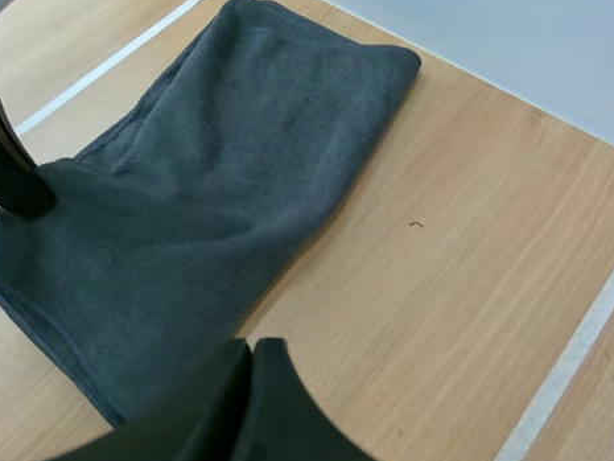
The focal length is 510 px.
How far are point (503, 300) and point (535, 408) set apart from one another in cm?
6.8

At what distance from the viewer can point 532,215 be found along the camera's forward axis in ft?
1.178

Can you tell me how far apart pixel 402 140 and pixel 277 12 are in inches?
7.34

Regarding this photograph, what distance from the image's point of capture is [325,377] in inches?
12.55

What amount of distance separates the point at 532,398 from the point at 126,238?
0.943 ft

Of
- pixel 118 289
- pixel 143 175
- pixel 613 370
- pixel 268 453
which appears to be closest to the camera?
pixel 268 453

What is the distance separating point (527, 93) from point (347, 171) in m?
0.161

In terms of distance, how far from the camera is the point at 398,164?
38.9cm

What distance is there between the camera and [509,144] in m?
0.390

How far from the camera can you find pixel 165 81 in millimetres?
445

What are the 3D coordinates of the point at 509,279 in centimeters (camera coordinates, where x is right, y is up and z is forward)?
(13.5, -3.3, 33.9)

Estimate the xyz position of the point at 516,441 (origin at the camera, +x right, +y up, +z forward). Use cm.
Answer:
(12.1, -12.1, 29.2)

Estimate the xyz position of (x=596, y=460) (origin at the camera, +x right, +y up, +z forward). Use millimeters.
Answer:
(162, -129, 284)

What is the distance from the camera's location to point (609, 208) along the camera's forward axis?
35.7cm

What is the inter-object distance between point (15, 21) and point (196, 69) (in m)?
0.221

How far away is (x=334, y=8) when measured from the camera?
481mm

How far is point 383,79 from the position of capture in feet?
1.384

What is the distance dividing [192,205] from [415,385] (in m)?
0.202

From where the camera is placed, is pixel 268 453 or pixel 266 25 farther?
pixel 266 25

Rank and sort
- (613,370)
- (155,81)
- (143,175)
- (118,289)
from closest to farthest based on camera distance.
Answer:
1. (613,370)
2. (118,289)
3. (143,175)
4. (155,81)

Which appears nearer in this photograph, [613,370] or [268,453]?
[268,453]

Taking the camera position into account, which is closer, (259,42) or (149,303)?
(149,303)

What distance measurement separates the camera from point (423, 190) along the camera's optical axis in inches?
14.82
